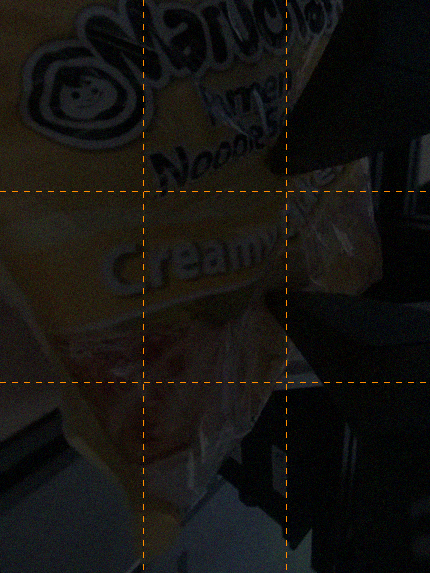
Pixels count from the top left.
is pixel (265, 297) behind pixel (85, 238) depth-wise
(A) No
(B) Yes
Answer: (B)
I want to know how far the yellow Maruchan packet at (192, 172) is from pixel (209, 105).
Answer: 1.5 cm.
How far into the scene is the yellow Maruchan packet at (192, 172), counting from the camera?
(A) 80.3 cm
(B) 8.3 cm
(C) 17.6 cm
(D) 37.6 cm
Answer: (B)
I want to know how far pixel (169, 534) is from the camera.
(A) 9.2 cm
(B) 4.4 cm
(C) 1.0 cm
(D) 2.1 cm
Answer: (A)
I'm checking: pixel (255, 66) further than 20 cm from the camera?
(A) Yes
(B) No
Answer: (B)
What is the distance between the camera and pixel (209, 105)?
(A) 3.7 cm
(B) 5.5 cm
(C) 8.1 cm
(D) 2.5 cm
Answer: (C)
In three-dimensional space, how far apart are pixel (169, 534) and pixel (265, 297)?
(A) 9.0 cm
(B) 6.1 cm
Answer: (B)
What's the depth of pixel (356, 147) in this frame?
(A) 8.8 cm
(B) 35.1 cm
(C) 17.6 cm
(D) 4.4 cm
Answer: (A)
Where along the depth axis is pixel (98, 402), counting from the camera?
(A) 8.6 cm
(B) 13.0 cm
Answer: (A)
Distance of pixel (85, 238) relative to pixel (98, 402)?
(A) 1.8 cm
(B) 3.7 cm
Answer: (B)
